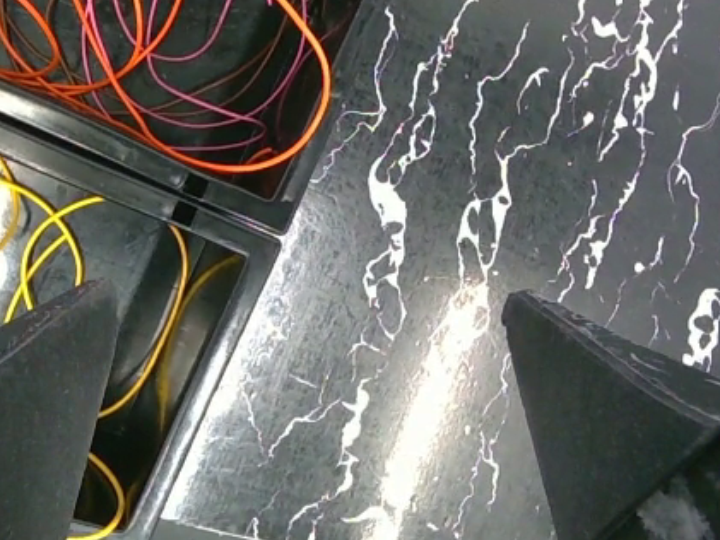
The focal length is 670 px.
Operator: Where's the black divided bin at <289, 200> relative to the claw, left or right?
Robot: Left.
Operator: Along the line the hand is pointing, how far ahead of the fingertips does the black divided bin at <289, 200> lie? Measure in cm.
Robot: 6.7cm.
